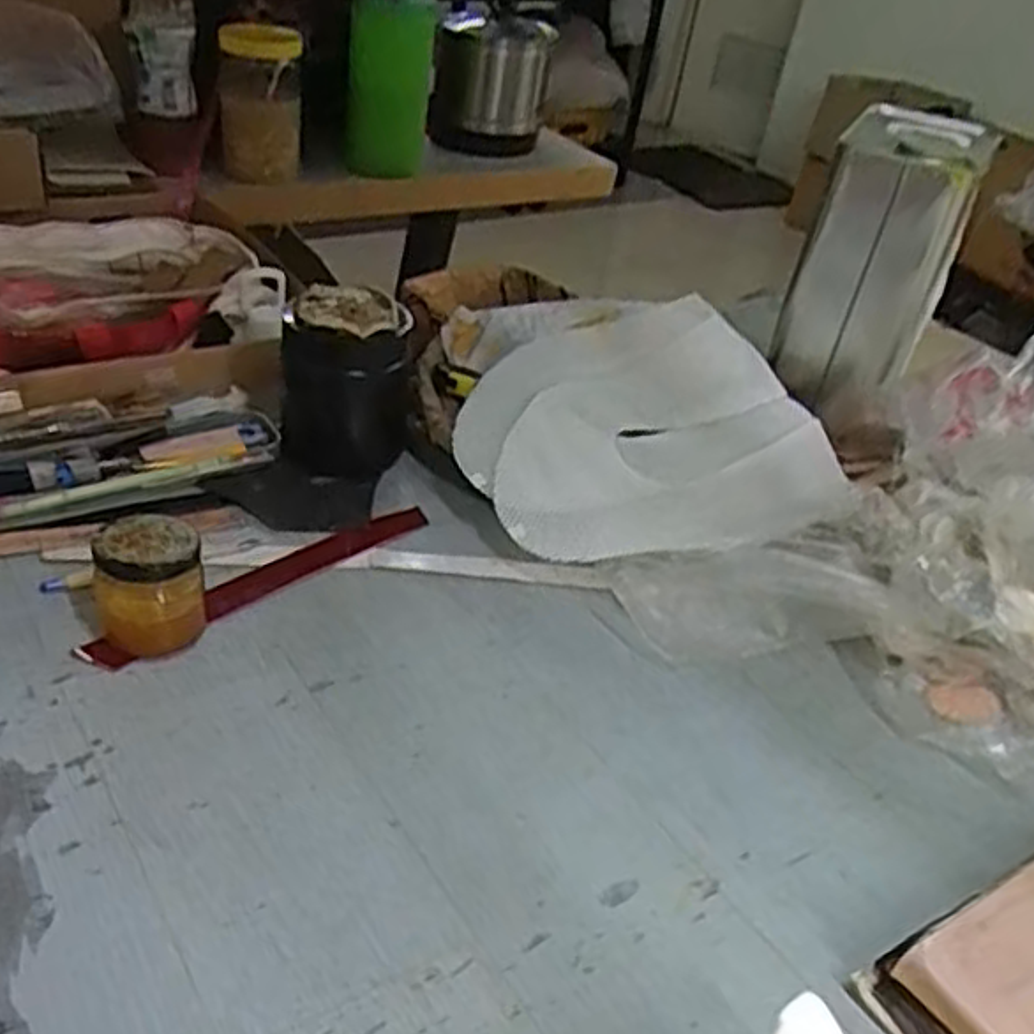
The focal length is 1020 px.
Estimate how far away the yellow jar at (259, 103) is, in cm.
110.9
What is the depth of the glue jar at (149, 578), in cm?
59.3
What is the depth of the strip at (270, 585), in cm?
66.0
